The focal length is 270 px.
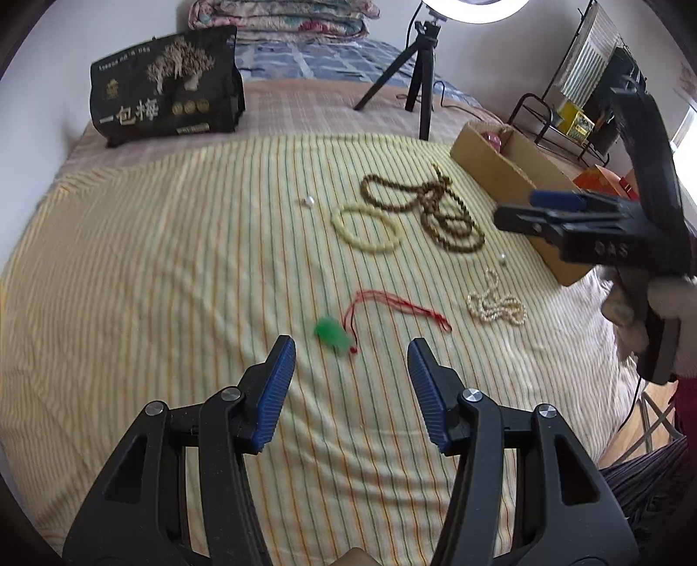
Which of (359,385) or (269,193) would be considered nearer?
(359,385)

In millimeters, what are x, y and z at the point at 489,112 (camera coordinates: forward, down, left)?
(598, -472, -406)

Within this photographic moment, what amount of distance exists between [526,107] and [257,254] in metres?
2.23

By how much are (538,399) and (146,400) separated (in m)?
0.32

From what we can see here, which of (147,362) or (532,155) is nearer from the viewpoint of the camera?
(147,362)

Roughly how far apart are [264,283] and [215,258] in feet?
0.15

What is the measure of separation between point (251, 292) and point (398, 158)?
24.5 centimetres

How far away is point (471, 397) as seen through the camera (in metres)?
0.07

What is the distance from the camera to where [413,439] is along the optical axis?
15.4 centimetres

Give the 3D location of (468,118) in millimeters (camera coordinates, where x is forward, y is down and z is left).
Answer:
(495, -359, -273)

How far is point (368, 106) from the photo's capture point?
15.99 inches

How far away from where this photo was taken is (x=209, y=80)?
22.6 cm

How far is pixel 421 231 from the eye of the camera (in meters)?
0.25

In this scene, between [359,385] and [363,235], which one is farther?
[363,235]

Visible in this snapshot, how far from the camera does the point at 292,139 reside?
291 mm

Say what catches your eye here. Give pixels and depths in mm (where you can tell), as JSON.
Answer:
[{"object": "black printed bag", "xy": [168, 87], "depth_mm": 215}, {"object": "thin red cord", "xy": [396, 300]}]

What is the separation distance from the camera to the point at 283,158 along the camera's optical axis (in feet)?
0.89

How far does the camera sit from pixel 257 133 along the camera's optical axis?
299 mm
